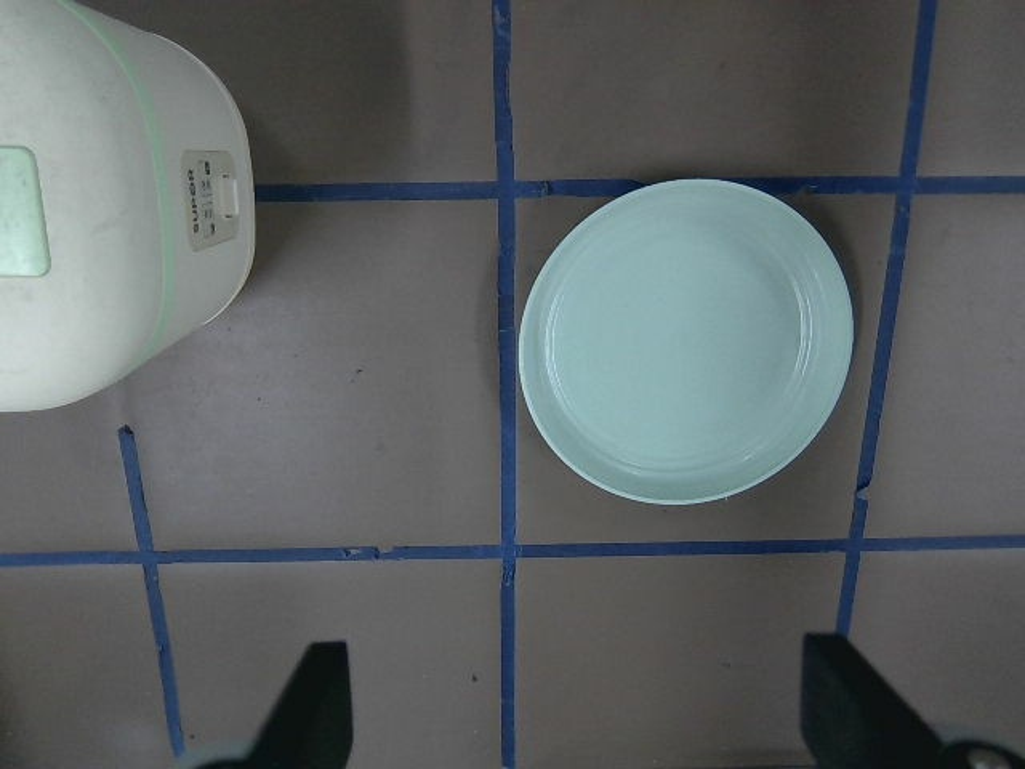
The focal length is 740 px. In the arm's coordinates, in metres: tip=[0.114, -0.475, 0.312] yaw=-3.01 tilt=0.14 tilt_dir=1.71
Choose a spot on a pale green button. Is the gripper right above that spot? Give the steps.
Pale green button: pixel (23, 225)
Spot straight below the gripper: (535, 366)
Error right in the image ~ -0.185 m
Error up in the image ~ 0.092 m
Image right, in the arm's axes = (cos(yaw), sin(yaw)) = (cos(-3.01), sin(-3.01)) = (-0.991, -0.131)
Image up, in the arm's axes = (-sin(yaw), cos(yaw)) = (0.131, -0.991)
Move = error right * image right + error up * image up = -0.185 * (-0.991, -0.131) + 0.092 * (0.131, -0.991) = (0.195, -0.067) m
Target = tip + move = (0.114, -0.475) + (0.195, -0.067) = (0.309, -0.542) m
Distance to move = sqrt(0.195**2 + (-0.067)**2) = 0.206 m
Lined up (within 0.02 m)? 0.206 >= 0.02, so no
